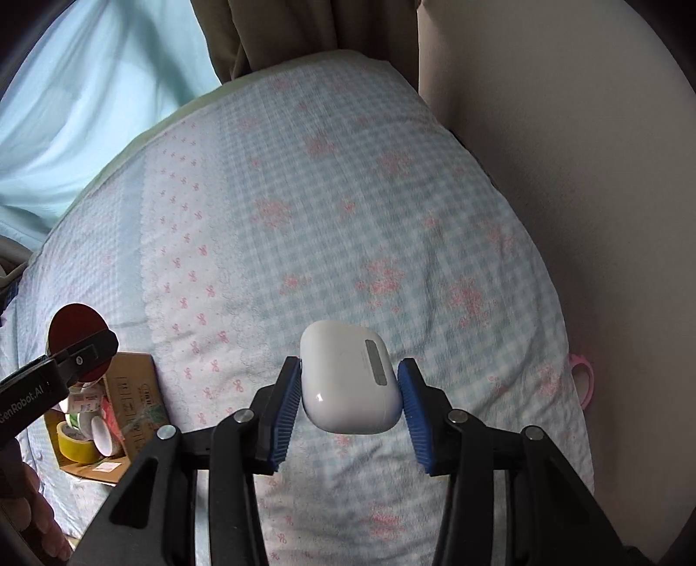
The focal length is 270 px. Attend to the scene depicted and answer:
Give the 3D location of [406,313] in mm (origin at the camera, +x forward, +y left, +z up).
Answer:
(280, -61, -16)

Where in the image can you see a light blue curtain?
(87, 87)

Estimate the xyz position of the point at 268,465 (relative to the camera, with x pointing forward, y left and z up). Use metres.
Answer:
(0.060, 0.022, -0.045)

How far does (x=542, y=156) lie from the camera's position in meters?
0.304

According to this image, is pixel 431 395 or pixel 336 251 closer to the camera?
pixel 431 395

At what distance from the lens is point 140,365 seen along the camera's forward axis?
277 mm

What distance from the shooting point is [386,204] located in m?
0.308

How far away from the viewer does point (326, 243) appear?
307 millimetres

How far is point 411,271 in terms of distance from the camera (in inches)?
11.29

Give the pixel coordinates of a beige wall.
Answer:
[587,174]

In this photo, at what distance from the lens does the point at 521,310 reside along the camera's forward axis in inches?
10.50

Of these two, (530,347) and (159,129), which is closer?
(530,347)

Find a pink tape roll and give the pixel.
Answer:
(583,379)

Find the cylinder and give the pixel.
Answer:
(76, 327)

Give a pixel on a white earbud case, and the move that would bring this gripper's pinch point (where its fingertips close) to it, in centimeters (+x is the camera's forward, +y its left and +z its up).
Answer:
[348, 379], offset (-2.4, 0.1, 0.4)

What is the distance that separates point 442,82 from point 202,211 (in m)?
0.586

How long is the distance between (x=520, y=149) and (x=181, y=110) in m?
0.719

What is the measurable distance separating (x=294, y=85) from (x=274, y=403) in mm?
525

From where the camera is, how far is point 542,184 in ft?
1.105

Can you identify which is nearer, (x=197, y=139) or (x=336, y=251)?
(x=336, y=251)

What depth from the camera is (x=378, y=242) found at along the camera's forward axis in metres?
0.298

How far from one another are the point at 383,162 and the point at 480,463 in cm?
35.2
